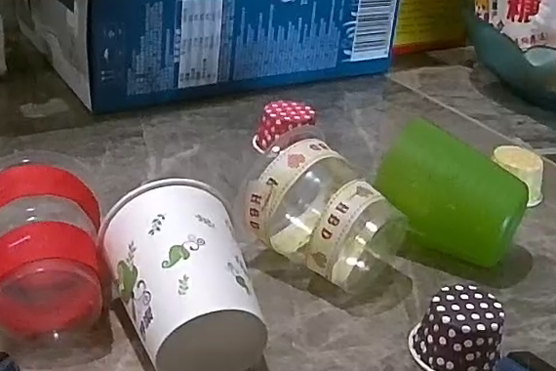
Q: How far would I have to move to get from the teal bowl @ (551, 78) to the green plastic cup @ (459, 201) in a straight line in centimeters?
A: 27.6 cm
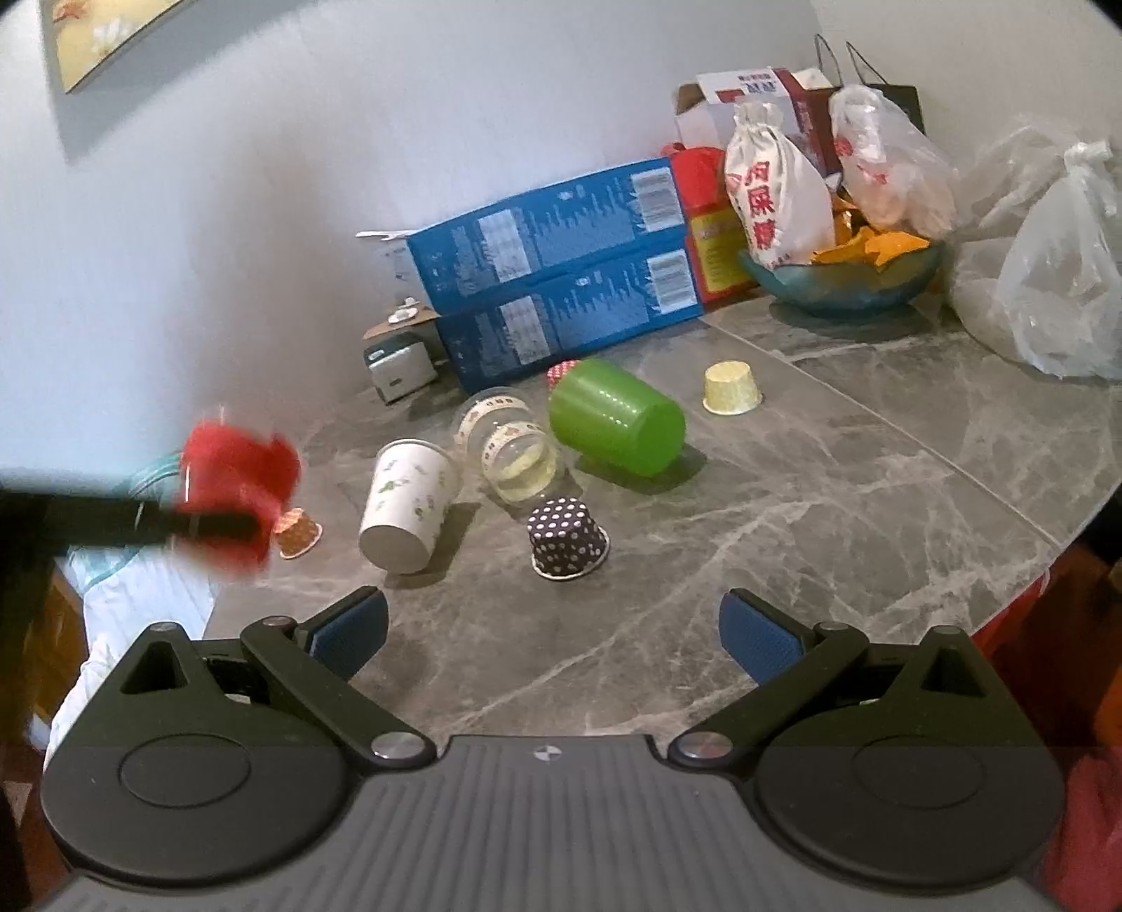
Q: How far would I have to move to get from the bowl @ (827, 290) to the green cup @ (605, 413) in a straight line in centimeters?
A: 27.7 cm
